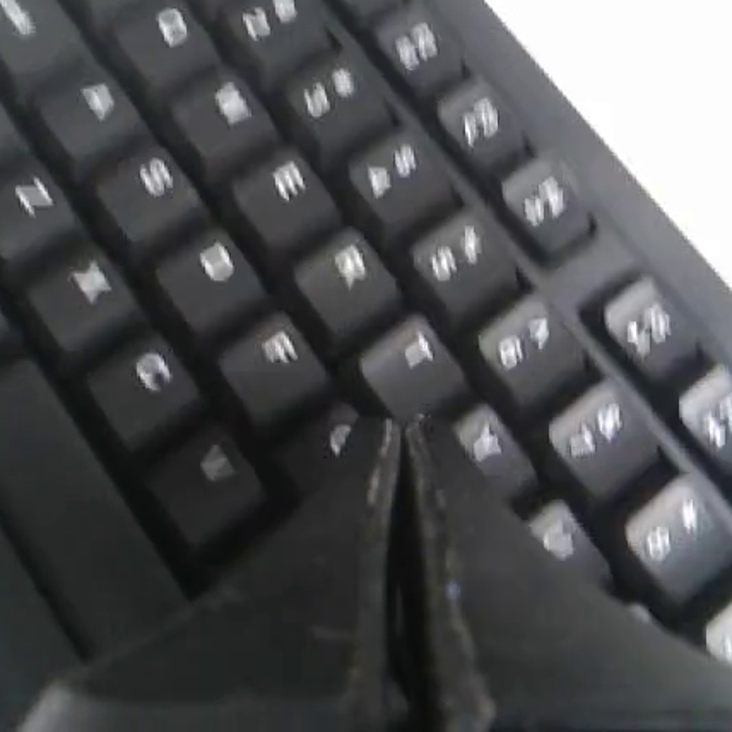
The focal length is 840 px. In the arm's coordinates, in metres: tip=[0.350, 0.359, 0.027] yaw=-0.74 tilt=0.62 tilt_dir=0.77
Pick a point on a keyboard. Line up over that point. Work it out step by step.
Keyboard: pixel (211, 188)
Where the gripper would land: (392, 524)
Error right in the image: about -0.034 m
Error up in the image: about 0.058 m
Image right, in the arm's axes = (cos(yaw), sin(yaw)) = (cos(-0.74), sin(-0.74)) = (0.738, -0.674)
Image up, in the arm's axes = (-sin(yaw), cos(yaw)) = (0.674, 0.738)
Move = error right * image right + error up * image up = -0.034 * (0.738, -0.674) + 0.058 * (0.674, 0.738) = (0.014, 0.066) m
New position = tip + move = (0.350, 0.359) + (0.014, 0.066) = (0.364, 0.425) m
Distance to move = sqrt(0.014^2 + 0.066^2) = 0.067 m
Lined up before the move (within 0.02 m)? 0.067 >= 0.02, so no
